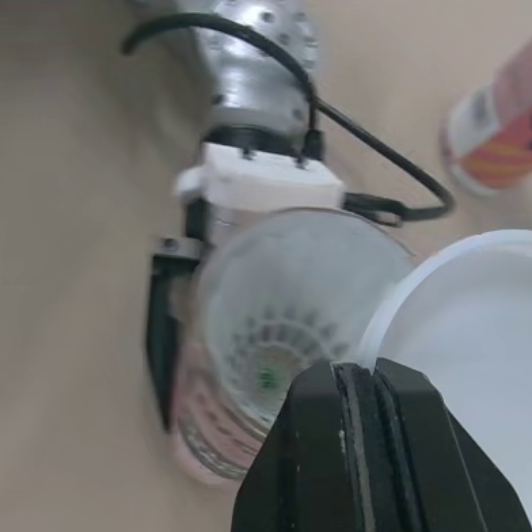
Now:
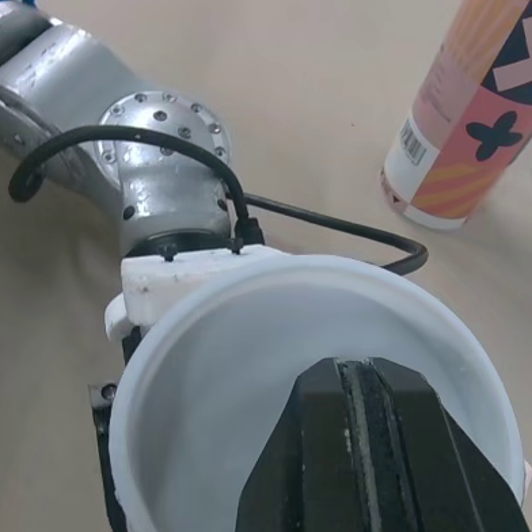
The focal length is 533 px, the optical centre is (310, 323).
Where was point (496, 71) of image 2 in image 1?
out of view
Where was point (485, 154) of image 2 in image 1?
out of view
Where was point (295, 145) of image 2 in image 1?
[377, 67]
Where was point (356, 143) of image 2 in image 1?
[431, 83]
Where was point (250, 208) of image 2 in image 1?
[320, 117]
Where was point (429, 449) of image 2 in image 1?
on the gripper
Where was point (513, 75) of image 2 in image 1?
out of view
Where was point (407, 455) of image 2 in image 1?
on the gripper
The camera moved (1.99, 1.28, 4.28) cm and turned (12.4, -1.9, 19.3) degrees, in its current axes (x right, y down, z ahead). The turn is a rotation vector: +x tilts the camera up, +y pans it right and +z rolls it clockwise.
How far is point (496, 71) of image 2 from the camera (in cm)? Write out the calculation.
Same point in image 1: out of view, so can't triangulate
Depth by eye ≈ 23.8 cm
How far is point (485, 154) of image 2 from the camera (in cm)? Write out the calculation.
Same point in image 1: out of view, so can't triangulate
Depth by eye ≈ 27.7 cm
